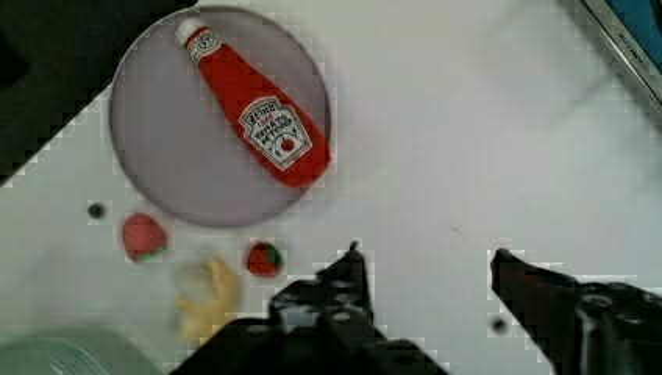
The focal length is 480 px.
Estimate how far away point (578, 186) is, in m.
0.55
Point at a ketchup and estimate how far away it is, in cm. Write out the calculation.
Position in the image: (261, 117)
Opposite edges: (230, 121), (270, 81)
Apparent size = √((270 − 230)² + (121 − 81)²) = 57 px
Actual size ≈ 5.9 cm
Distance from the camera = focal length × actual size ÷ apparent size = 480 × 5.9 ÷ 57 = 49.7 cm
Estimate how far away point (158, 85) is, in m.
0.55
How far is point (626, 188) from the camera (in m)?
0.55
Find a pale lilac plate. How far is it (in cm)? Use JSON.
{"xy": [170, 157], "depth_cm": 55.5}
